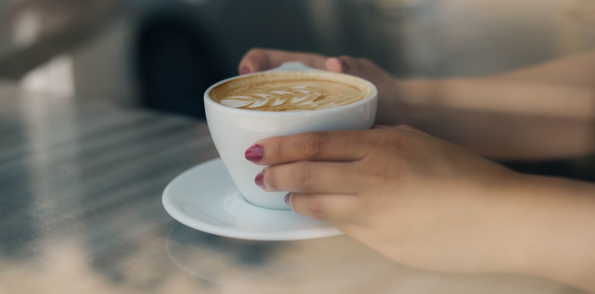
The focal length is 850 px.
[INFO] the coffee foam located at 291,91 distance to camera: 53.1 cm
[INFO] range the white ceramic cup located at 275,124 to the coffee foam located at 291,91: 7.7 cm
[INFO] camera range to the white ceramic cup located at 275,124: 45.8 cm
